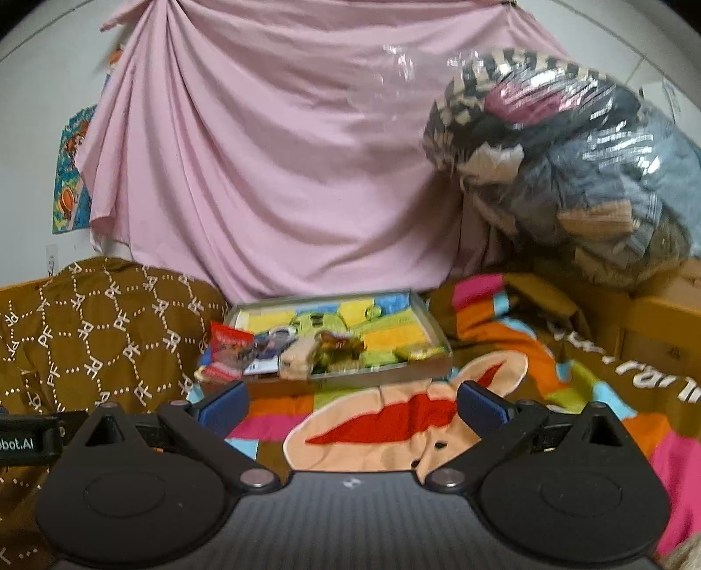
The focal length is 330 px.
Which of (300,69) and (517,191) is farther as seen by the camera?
(300,69)

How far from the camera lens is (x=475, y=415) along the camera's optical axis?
108mm

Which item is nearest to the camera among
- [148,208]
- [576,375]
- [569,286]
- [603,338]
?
[576,375]

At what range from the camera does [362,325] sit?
576mm

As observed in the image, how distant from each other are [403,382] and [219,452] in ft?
1.236

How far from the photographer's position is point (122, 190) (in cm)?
60.5

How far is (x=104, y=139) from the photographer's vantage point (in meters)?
0.540

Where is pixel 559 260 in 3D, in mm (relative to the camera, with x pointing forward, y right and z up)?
(477, 356, 76)

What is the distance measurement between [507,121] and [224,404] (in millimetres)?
503

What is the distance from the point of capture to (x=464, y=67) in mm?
414

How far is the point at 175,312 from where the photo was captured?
1.572 feet

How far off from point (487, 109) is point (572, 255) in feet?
0.859

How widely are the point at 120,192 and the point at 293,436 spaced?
0.698m

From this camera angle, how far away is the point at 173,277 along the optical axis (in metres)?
0.537

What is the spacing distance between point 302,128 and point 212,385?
0.542 m

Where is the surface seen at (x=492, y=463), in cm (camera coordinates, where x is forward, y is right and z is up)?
(5.9, 3.0, -3.4)

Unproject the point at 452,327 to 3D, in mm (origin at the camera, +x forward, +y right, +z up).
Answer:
(488, 154, -36)

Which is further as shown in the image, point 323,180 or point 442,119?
point 323,180

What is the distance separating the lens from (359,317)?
60.1cm

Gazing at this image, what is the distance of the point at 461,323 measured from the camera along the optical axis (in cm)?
48.5

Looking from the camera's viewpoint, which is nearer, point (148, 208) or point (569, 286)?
point (569, 286)

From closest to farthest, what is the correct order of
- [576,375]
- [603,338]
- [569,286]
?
[576,375], [603,338], [569,286]

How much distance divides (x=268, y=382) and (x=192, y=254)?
1.234ft
